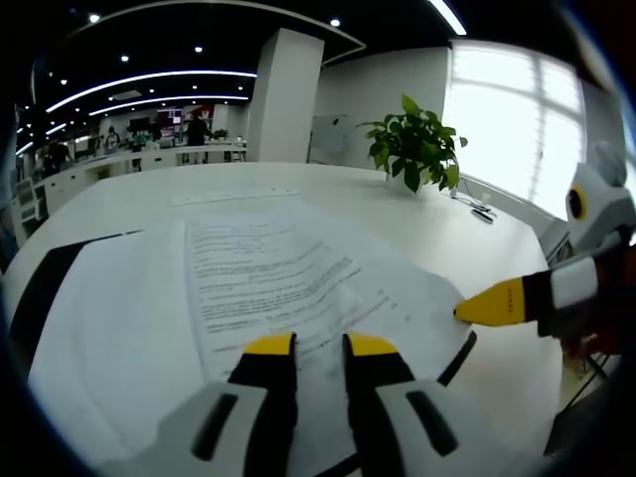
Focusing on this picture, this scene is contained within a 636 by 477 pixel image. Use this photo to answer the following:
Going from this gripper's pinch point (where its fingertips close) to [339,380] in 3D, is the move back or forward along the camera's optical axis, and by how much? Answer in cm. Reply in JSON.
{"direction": "back", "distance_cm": 2.1}

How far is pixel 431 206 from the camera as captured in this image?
24.01 inches

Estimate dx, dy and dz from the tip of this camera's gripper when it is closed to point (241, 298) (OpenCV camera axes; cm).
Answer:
(-6.1, -1.4, 2.7)

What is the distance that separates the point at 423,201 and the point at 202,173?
0.77 meters

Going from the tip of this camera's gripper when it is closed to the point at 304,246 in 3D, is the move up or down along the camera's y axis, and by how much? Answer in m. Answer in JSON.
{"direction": "up", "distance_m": 0.049}

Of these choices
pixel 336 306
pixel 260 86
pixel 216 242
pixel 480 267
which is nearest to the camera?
pixel 336 306

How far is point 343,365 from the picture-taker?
4.08 inches

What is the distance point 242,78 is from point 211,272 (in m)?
6.24

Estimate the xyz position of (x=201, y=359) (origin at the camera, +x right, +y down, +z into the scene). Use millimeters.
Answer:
(-68, 70, 91)

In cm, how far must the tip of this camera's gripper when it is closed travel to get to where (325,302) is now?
3.8

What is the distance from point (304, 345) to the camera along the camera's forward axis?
0.12 m

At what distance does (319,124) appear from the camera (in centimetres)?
321.6

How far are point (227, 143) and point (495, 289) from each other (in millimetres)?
5093

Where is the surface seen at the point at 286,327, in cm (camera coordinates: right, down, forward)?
(-2.2, 5.8, 12.5)

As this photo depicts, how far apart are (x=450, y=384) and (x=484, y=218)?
0.76 m

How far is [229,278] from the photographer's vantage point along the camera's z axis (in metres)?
0.16

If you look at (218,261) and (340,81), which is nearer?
(218,261)

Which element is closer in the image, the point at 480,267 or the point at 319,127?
the point at 480,267

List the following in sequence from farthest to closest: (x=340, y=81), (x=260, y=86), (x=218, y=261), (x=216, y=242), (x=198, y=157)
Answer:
(x=198, y=157), (x=340, y=81), (x=260, y=86), (x=216, y=242), (x=218, y=261)

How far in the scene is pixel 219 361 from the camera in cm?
9.3

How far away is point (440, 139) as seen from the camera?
0.58 meters

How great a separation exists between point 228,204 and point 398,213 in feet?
1.19

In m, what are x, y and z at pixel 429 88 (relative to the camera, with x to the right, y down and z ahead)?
(1.332, -1.814, 1.799)

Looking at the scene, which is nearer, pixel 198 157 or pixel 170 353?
pixel 170 353

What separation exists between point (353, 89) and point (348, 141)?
97.5cm

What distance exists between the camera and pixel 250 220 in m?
0.27

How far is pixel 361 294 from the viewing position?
161mm
